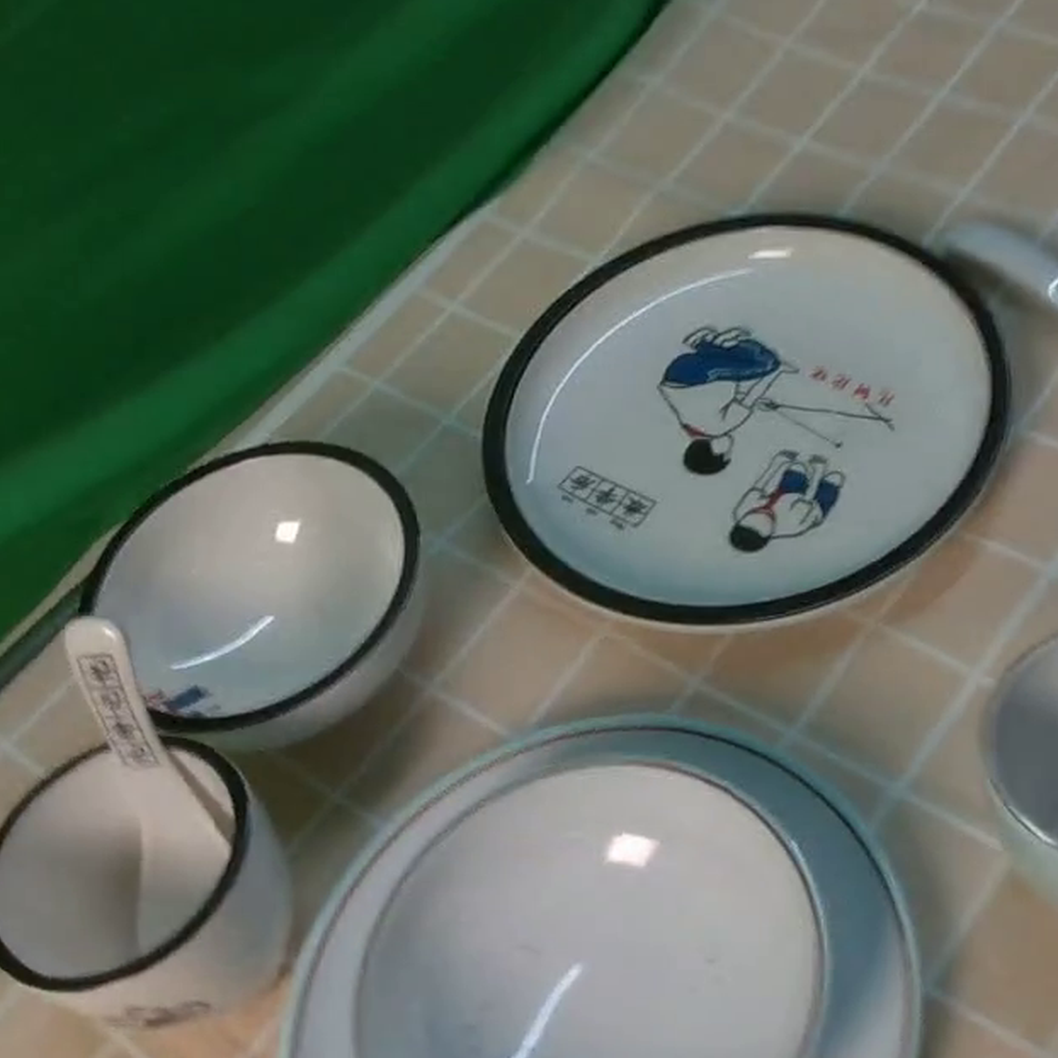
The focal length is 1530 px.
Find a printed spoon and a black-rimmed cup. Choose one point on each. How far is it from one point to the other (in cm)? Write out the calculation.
Printed spoon: at (111, 701), depth ≈ 41.9 cm
Black-rimmed cup: at (228, 953), depth ≈ 41.4 cm
Difference in the image plane ≈ 7.5 cm
Depth difference = 41.9 - 41.4 = 0.5 cm
Straight-line distance = √(difference in the image plane² + depth difference²) = √(7.5² + 0.5²) = 7.5 cm
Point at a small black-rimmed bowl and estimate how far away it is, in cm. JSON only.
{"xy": [252, 591], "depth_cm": 52.8}
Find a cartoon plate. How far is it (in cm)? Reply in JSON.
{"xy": [747, 419], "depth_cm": 56.3}
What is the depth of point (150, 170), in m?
0.550
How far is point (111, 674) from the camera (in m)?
0.414
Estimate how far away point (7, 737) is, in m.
0.539
